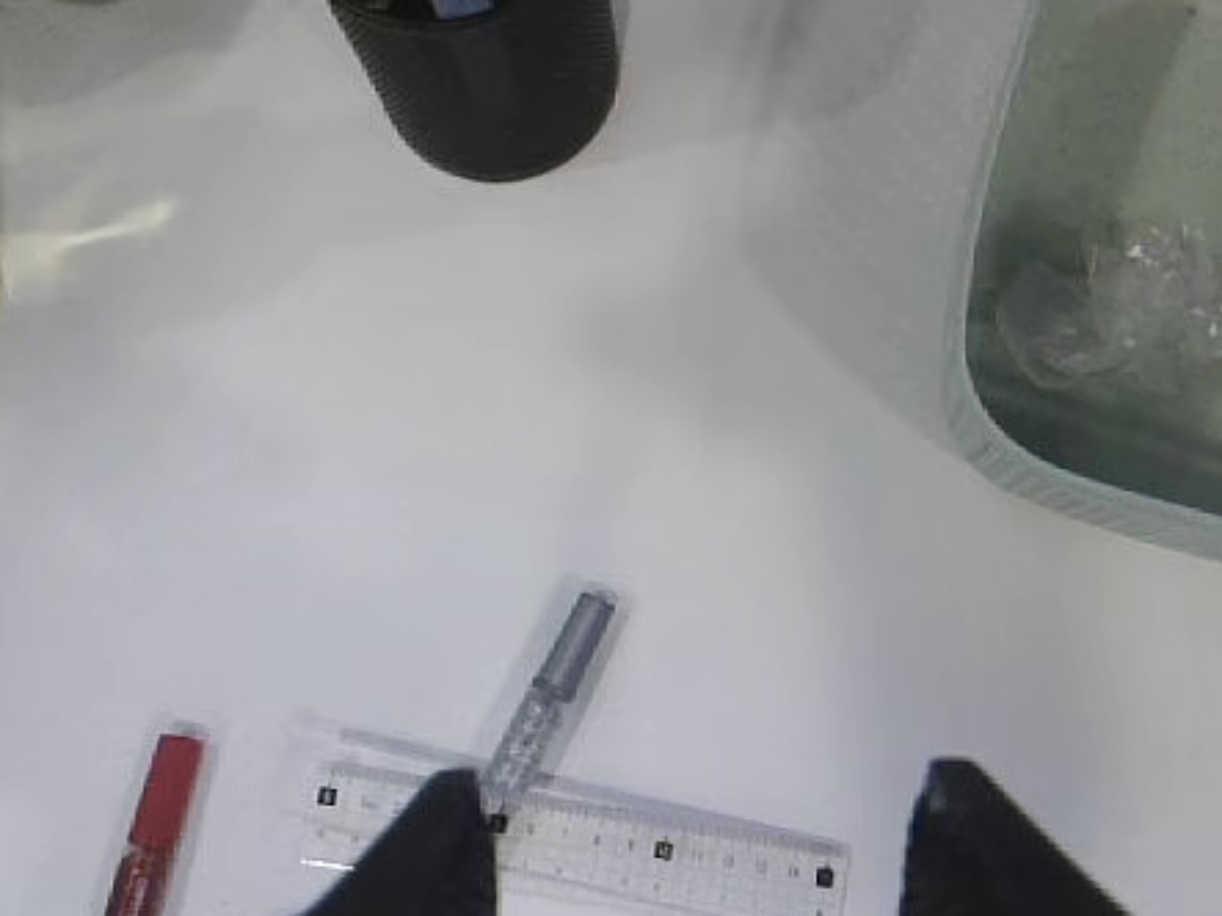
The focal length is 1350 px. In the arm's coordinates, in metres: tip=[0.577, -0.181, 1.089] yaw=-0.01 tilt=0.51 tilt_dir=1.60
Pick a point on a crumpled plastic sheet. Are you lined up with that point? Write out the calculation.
Crumpled plastic sheet: pixel (1137, 291)
Going straight down, the gripper lands at: (694, 682)
Gap right in the image ≈ 0.132 m
Gap up in the image ≈ 0.116 m
Image right, in the arm's axes = (cos(yaw), sin(yaw)) = (cos(-0.01), sin(-0.01)) = (1.000, -0.010)
Image up, in the arm's axes = (-sin(yaw), cos(yaw)) = (0.010, 1.000)
Move = gap right * image right + gap up * image up = 0.132 * (1.000, -0.010) + 0.116 * (0.010, 1.000) = (0.133, 0.115) m
New position = tip + move = (0.577, -0.181) + (0.133, 0.115) = (0.710, -0.066) m
Length of the move = sqrt(0.133^2 + 0.115^2) = 0.176 m
Lined up (within 0.02 m)? 0.176 >= 0.02, so no
